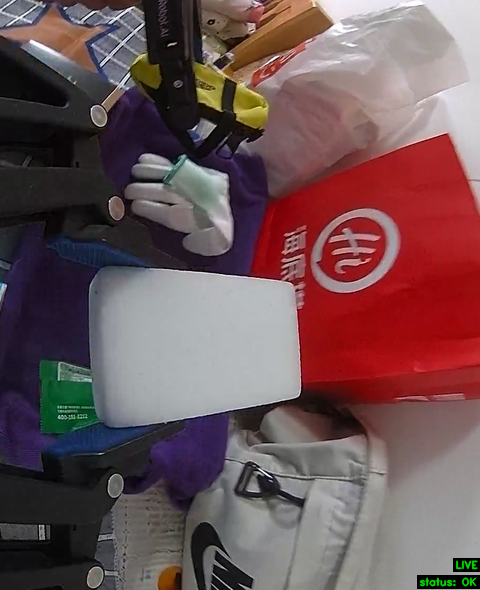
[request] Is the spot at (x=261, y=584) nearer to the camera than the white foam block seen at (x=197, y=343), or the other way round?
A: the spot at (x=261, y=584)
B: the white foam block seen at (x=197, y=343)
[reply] B: the white foam block seen at (x=197, y=343)
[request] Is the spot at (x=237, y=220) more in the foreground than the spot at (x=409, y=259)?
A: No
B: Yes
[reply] A: No
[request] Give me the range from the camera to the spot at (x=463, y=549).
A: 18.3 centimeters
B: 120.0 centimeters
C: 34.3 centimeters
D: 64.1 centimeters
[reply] A: 18.3 centimeters
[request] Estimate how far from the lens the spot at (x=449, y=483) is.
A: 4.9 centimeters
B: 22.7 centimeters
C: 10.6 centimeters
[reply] B: 22.7 centimeters
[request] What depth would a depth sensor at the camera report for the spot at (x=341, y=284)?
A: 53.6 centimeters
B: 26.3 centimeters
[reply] B: 26.3 centimeters
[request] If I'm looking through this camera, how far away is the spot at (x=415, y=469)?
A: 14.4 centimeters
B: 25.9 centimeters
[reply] B: 25.9 centimeters
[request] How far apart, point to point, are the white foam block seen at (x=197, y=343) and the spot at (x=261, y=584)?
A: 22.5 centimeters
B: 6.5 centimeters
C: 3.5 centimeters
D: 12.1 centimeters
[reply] A: 22.5 centimeters
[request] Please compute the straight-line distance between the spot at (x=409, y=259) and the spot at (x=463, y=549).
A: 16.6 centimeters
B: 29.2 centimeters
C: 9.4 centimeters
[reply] B: 29.2 centimeters
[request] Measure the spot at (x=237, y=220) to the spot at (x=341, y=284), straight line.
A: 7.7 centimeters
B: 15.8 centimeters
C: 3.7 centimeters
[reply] B: 15.8 centimeters
